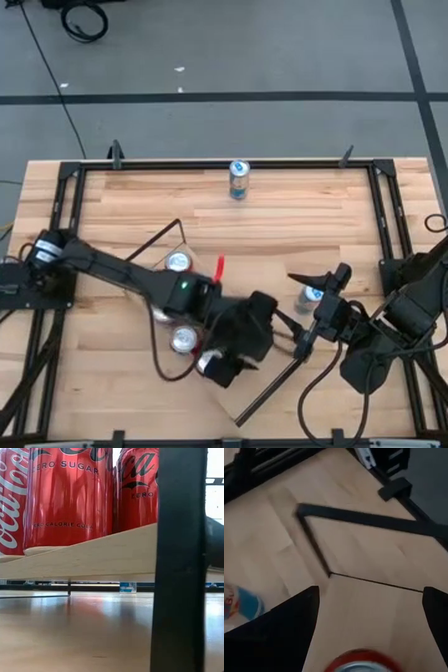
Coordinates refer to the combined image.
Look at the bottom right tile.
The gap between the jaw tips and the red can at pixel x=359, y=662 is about 1.6 inches.
